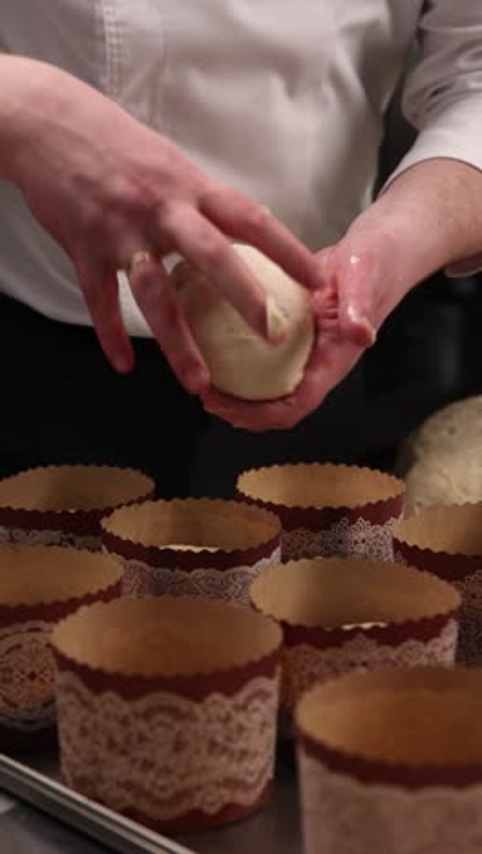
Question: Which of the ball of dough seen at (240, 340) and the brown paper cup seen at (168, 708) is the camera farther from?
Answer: Looks like the ball of dough.

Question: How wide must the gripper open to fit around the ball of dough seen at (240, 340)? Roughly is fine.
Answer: roughly 0.1 meters

